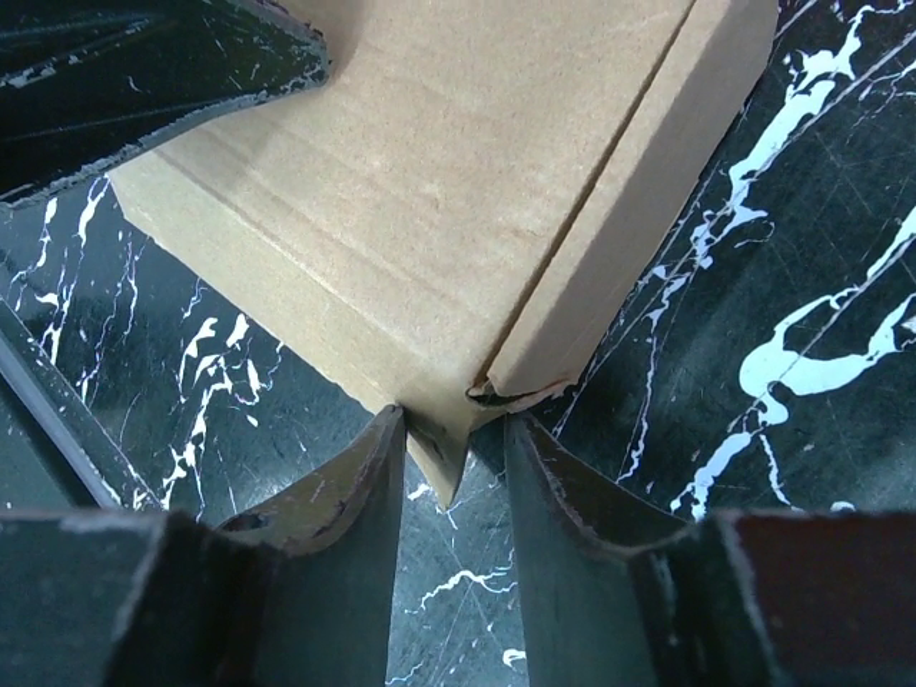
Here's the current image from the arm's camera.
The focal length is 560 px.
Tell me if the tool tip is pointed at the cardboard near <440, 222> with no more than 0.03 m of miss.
no
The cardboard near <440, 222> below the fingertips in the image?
no
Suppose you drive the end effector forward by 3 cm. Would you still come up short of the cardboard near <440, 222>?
no
